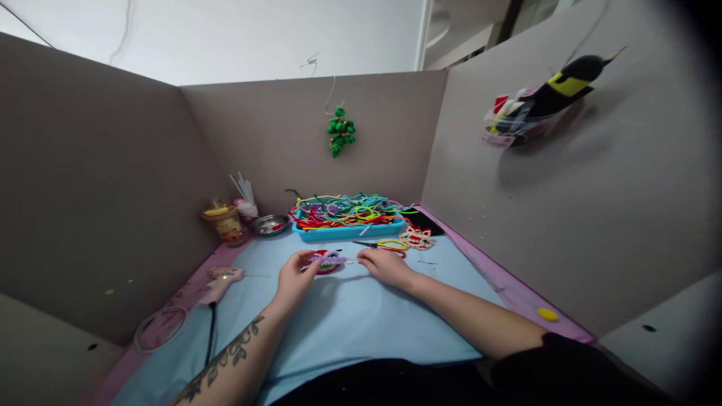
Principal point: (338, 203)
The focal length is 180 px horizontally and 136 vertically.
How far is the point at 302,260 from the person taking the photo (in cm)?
38.5

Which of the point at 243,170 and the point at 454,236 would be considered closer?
the point at 454,236

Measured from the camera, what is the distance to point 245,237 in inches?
23.69

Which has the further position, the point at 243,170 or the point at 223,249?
the point at 243,170

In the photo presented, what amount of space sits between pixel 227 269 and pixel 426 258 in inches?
20.67

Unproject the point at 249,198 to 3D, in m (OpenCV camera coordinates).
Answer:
(-0.341, -0.025, 0.681)

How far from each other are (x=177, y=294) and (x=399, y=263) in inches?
20.13

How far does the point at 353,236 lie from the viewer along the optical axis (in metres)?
0.594

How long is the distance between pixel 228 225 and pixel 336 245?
0.336 meters

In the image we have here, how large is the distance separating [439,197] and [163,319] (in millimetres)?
851

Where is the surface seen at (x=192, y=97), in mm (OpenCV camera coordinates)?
(-413, -399, 504)

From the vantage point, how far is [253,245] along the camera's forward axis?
23.11 inches

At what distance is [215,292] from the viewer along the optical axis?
39.1 cm

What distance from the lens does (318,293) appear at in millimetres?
390

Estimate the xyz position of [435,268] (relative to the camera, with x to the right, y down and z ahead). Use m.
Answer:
(0.243, 0.219, 0.445)

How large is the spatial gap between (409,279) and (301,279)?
0.201 metres

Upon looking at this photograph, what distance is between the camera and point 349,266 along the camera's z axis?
1.543 feet

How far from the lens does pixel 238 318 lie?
34.9cm

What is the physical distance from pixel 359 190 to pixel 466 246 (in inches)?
17.39

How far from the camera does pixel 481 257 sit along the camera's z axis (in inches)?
18.68
